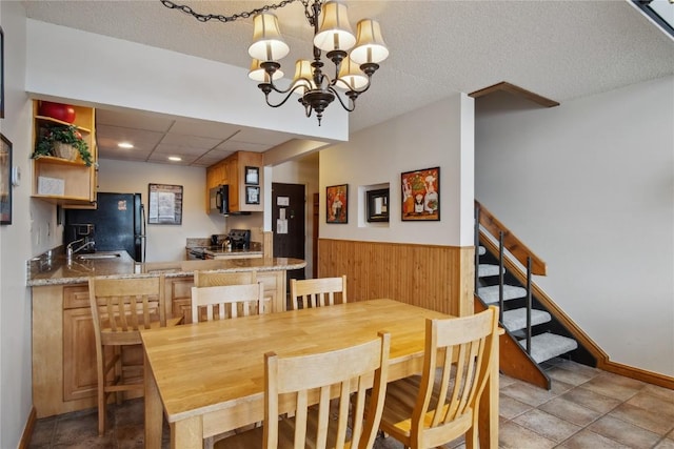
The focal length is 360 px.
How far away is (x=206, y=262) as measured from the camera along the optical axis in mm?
3232

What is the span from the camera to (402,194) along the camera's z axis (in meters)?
3.77

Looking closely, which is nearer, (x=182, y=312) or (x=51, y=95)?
(x=51, y=95)

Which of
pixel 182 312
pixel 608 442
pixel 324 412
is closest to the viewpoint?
pixel 324 412

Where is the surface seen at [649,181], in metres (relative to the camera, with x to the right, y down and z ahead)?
(2.56, -0.35, 2.98)

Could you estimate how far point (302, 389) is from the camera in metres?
0.97

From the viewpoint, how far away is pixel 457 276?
10.4 feet

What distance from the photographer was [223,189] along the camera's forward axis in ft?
15.6

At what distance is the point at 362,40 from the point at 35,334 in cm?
256

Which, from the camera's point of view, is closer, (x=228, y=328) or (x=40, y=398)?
(x=228, y=328)

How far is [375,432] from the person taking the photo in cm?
120

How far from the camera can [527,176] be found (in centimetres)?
380

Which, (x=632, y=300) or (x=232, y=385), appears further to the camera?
(x=632, y=300)

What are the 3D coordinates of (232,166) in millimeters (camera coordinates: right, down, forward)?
(-1323, -732, 4598)

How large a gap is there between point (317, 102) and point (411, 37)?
904 mm

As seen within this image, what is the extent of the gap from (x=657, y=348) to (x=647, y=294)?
423mm

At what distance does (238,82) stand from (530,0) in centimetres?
198

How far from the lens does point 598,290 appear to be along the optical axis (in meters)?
3.28

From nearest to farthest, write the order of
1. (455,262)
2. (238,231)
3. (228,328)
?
(228,328) < (455,262) < (238,231)

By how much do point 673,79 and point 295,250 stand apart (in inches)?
203

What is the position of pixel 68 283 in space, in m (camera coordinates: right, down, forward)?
(-1.66, 0.36, 2.25)

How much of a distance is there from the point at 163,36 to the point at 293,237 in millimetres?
4338

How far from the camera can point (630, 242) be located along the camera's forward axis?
3.08 metres
